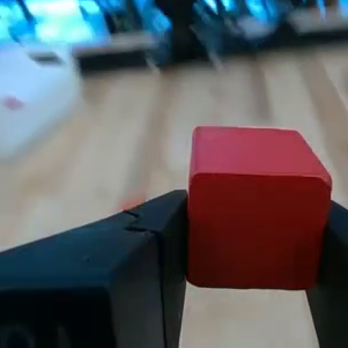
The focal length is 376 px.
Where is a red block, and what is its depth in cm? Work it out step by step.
Location: (258, 222)
Edges: (188, 205), (327, 211)
Size in pixels = √((327 − 188)² + (211 − 205)²) = 139 px
Real size ≈ 3.0 cm
Distance from the camera = focal length × real size ÷ size in pixels = 376 × 3.0 ÷ 139 = 8.1 cm
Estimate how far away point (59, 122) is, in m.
0.53
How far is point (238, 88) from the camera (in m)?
0.54
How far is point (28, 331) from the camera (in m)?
0.04
